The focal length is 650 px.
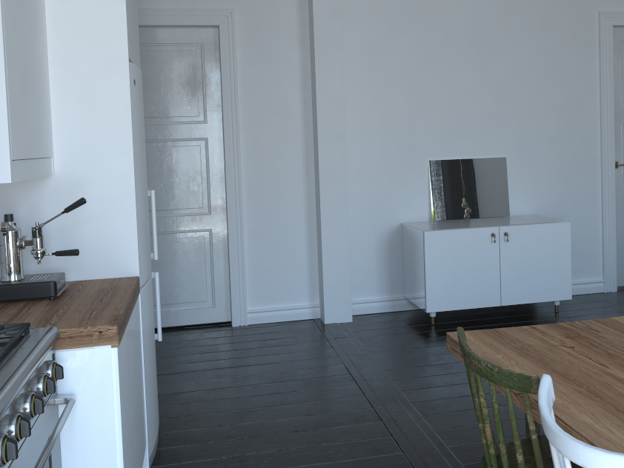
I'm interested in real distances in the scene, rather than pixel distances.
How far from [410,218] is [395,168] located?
435 mm

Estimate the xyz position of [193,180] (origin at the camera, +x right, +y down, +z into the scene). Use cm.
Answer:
(-93, -42, 511)

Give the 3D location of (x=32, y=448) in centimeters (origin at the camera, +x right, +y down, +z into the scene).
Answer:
(-72, 55, 178)

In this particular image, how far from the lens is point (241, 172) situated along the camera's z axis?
512 centimetres

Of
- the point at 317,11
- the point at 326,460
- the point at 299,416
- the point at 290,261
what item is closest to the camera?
the point at 326,460

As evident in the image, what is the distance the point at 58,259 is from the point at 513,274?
3441 mm

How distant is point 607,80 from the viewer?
5532 millimetres

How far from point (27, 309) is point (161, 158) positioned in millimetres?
2845

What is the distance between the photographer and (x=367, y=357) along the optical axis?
437cm

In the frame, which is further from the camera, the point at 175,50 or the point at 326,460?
the point at 175,50

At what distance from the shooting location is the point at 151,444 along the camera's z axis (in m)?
3.05

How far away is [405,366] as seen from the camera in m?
4.17

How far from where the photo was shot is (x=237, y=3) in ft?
16.2

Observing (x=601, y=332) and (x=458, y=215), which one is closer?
(x=601, y=332)

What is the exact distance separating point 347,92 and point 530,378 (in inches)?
151

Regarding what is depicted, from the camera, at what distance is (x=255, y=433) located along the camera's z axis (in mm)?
3335

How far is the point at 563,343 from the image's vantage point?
88.2 inches

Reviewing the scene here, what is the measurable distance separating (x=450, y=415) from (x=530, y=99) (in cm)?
312

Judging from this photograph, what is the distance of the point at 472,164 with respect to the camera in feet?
17.8

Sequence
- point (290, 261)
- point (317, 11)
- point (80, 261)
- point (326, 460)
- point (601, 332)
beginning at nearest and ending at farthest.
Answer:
point (601, 332)
point (80, 261)
point (326, 460)
point (317, 11)
point (290, 261)

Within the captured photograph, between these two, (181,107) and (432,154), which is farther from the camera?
(432,154)

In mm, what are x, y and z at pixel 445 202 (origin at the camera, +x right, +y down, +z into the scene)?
(1113, -263, 5400)

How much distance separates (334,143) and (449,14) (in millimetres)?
1489
